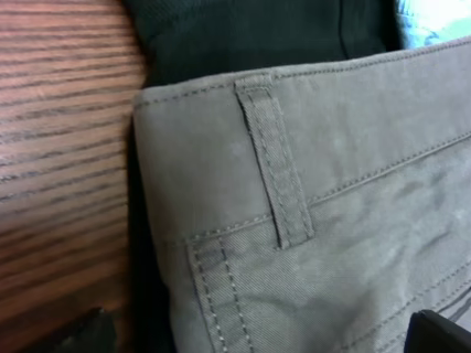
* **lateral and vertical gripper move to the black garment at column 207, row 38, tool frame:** Left: 1.5 cm; up: 7.0 cm.
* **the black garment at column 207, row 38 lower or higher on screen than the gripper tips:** Higher.
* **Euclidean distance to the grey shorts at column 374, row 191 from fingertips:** 5.6 cm.
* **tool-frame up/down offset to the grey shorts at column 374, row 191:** Up: 2.5 cm.
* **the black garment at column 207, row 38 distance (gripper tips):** 8.1 cm.
